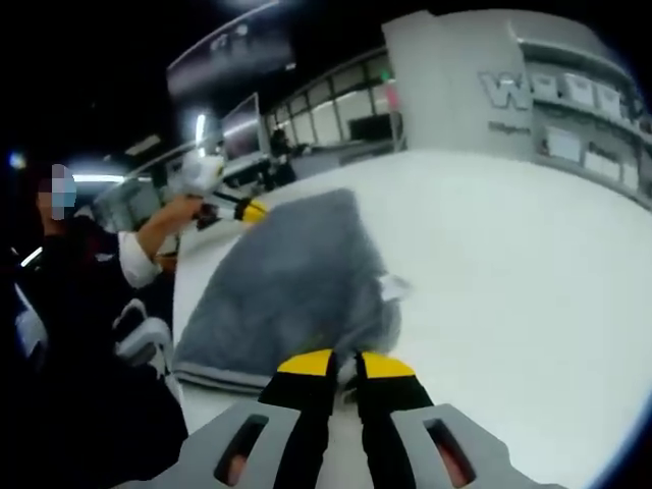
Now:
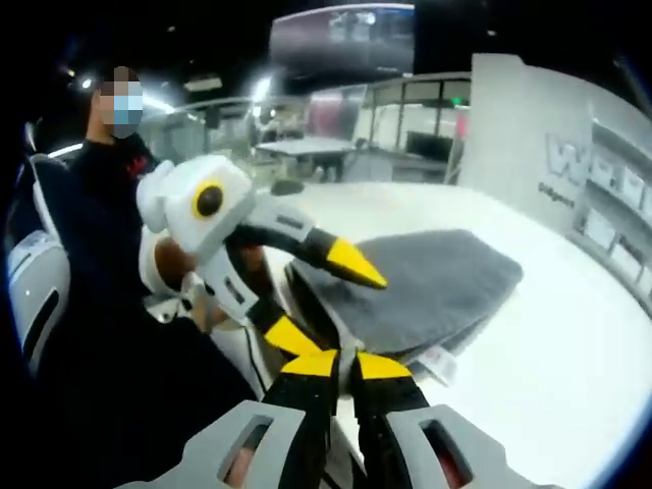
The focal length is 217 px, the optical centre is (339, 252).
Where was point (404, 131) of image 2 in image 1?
[345, 122]
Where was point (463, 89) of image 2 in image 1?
[384, 63]
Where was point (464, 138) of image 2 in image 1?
[398, 107]
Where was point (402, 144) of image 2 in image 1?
[346, 134]
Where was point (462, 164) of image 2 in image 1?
[405, 133]
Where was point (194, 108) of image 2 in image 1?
[142, 171]
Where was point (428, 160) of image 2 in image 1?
[373, 140]
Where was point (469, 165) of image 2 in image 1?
[412, 131]
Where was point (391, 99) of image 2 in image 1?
[322, 97]
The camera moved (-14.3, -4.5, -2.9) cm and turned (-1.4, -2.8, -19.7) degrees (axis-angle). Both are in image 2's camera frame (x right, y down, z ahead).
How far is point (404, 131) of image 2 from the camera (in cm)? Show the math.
Match in image 1: (345, 122)
Lens distortion: too large to triangulate
Depth: about 376.0 cm
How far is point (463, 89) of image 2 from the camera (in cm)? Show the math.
Match in image 1: (384, 63)
Lens distortion: too large to triangulate
Depth: about 237.9 cm
